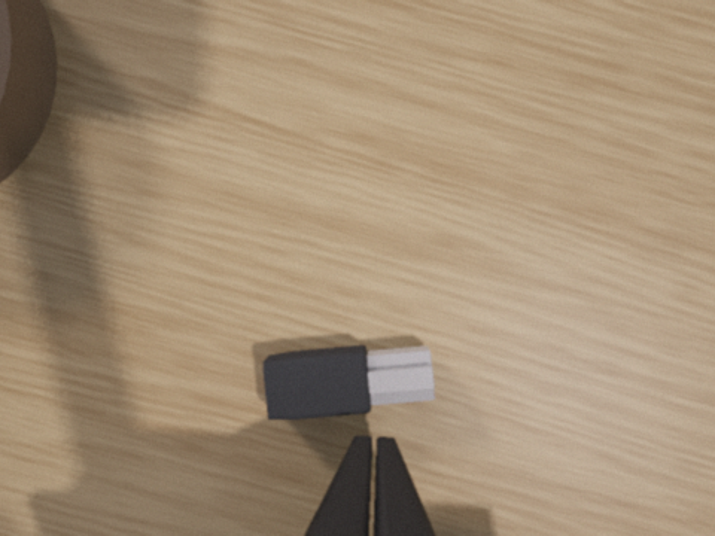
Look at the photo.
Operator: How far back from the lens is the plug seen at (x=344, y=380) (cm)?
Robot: About 14.0 cm.
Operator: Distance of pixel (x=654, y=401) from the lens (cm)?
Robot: That's 15.0 cm.
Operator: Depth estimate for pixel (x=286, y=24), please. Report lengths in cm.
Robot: Looks like 14.9 cm.
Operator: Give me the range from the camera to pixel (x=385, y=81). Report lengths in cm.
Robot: Close to 14.8 cm.
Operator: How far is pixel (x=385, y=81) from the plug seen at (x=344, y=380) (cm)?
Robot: Roughly 7.2 cm.
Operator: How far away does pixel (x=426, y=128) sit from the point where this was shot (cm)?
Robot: Estimated at 14.9 cm.
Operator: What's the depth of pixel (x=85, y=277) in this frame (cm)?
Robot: 15.3 cm or so.
